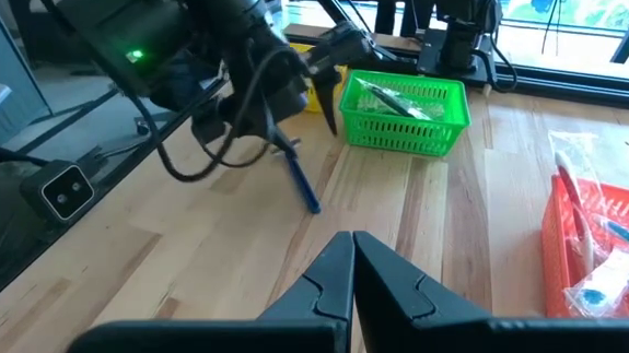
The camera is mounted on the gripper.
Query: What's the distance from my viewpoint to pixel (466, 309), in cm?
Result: Looks like 5.9 centimetres.
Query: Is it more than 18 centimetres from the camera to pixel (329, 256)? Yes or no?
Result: No
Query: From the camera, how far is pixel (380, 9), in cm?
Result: The depth is 116.4 centimetres.
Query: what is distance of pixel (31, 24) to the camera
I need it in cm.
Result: Pixel (31, 24) sits about 241.4 centimetres away.
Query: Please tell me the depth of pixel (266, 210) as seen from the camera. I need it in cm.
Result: Depth: 37.7 centimetres.
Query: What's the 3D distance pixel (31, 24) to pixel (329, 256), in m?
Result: It comes to 3.186 metres.
